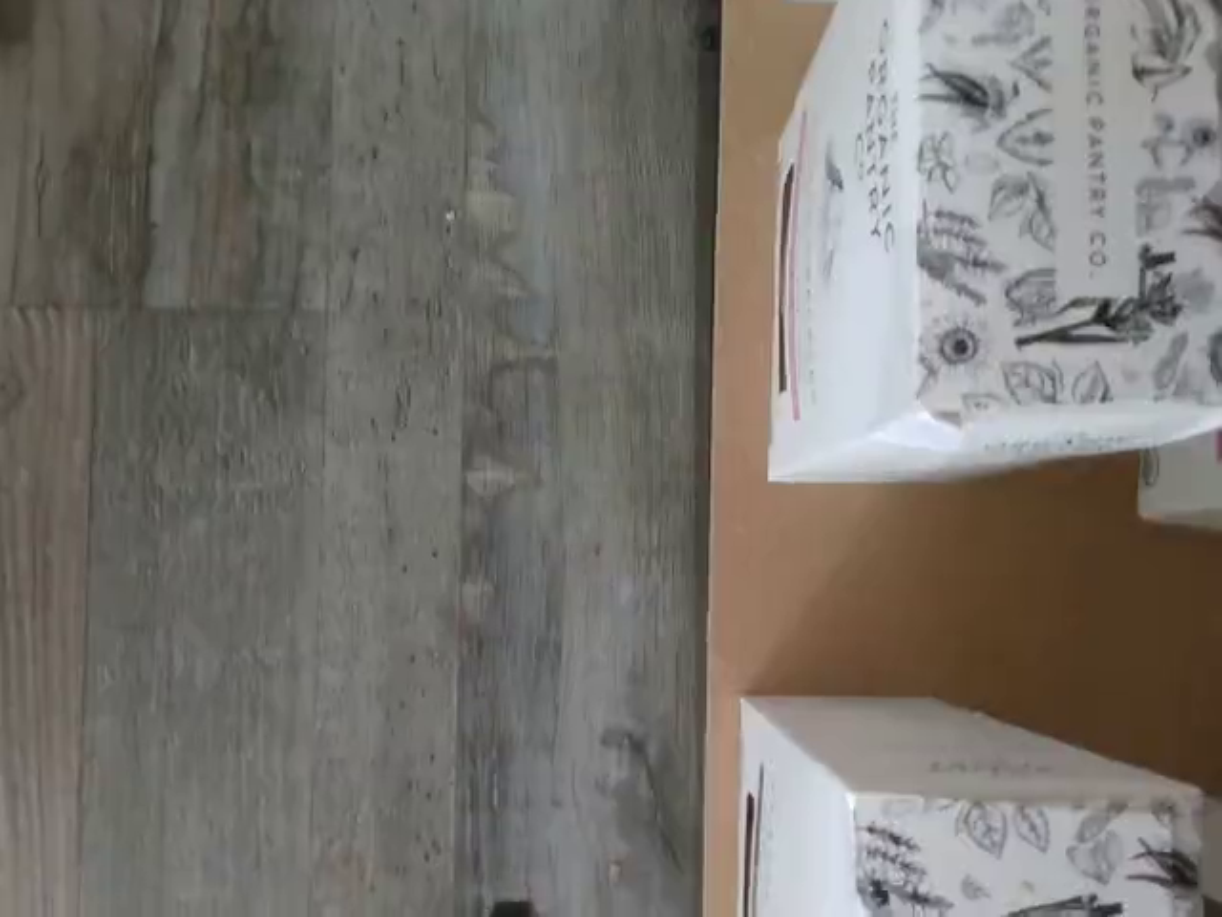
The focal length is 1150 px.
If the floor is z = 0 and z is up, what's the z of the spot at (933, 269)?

0.254 m.

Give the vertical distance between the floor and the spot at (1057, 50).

0.257 m.

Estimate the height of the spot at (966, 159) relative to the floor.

0.255 m.

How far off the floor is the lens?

0.462 m.

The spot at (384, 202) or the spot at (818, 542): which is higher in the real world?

The spot at (818, 542).

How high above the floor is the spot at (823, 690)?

0.074 m.

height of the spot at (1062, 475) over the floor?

0.079 m.

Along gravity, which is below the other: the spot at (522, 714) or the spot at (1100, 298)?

The spot at (522, 714).

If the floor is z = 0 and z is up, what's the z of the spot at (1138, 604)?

0.080 m.

